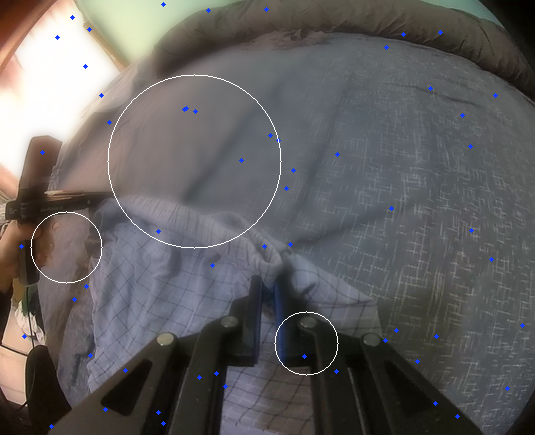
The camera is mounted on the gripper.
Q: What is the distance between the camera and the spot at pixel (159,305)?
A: 15.1 cm
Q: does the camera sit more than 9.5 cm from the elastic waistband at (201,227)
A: yes
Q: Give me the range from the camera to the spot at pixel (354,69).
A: 24.6 cm
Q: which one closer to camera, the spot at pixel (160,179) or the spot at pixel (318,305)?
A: the spot at pixel (318,305)
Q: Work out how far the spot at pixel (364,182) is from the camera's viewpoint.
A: 15.5 cm
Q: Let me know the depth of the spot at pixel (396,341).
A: 9.9 cm
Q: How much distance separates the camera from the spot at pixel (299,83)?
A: 26.0 cm
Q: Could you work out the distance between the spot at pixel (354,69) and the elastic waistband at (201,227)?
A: 34.4 cm
